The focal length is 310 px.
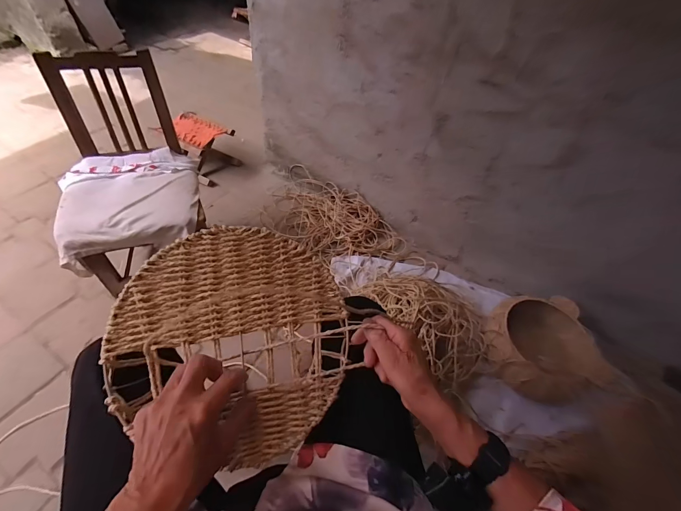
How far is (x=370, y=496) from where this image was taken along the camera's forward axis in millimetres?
354

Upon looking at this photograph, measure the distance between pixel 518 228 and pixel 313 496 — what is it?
3.610ft

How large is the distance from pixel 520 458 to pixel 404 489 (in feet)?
2.239

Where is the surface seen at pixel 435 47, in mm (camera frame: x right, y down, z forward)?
(252, -552, 830)

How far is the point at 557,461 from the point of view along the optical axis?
80.9 cm

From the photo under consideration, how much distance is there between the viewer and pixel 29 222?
3.984 feet

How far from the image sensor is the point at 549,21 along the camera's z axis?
65.9 cm

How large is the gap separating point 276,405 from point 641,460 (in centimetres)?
96.5

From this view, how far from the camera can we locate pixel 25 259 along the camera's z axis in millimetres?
1090

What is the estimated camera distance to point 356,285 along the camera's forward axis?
1.163 meters

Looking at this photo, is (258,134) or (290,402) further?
(258,134)

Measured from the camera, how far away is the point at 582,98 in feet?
2.733

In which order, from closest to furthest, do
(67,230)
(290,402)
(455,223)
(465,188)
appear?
(290,402) → (67,230) → (465,188) → (455,223)

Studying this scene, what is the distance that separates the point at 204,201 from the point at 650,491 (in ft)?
5.586

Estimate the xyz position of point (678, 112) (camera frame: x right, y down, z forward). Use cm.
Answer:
(75.5, -32.0, 69.9)

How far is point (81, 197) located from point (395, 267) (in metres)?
1.015

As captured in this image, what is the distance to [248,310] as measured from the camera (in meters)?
0.401

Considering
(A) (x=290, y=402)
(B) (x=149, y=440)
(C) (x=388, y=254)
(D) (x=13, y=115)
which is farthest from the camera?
(D) (x=13, y=115)

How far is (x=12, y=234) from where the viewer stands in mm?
1171

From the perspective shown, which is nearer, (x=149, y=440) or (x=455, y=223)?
(x=149, y=440)

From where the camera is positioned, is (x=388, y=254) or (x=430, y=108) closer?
(x=430, y=108)

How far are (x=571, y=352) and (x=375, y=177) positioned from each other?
88.4cm

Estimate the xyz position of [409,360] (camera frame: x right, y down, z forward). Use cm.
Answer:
(7.8, 11.9, 35.5)
